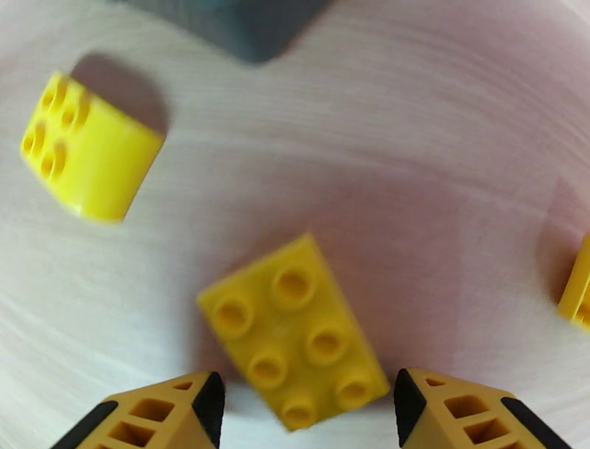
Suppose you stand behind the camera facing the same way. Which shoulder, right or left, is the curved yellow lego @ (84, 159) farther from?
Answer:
right
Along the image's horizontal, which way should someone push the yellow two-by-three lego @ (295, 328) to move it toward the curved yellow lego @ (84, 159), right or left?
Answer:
left
